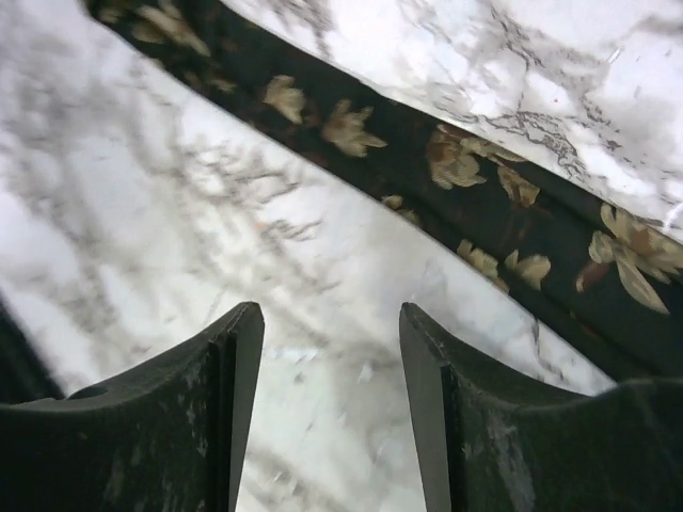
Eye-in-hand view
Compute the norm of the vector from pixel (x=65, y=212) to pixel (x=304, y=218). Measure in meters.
0.197 m

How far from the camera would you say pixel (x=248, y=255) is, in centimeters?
22.9 cm

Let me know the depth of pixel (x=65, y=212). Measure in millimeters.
296 mm

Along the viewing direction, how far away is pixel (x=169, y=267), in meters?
0.254 m

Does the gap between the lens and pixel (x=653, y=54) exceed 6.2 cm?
Yes

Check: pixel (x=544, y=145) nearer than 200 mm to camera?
Yes

